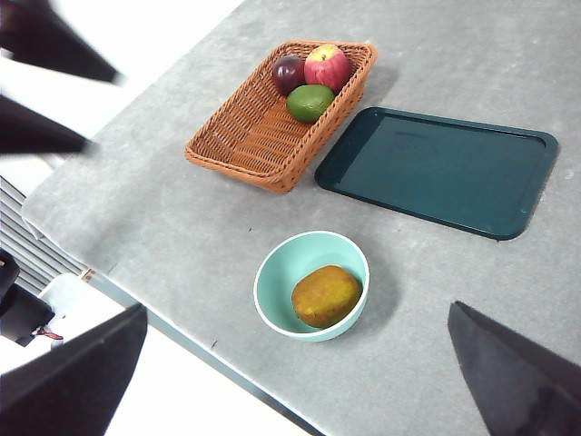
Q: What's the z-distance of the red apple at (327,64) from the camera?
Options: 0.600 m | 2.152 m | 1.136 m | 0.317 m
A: 0.600 m
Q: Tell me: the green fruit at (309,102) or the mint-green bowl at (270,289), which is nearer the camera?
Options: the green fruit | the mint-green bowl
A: the mint-green bowl
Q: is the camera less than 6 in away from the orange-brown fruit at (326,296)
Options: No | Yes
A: No
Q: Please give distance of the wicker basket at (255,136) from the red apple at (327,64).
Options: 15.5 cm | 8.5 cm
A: 15.5 cm
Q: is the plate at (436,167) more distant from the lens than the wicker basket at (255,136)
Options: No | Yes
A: No
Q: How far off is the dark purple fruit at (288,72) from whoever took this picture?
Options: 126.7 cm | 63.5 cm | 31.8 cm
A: 63.5 cm
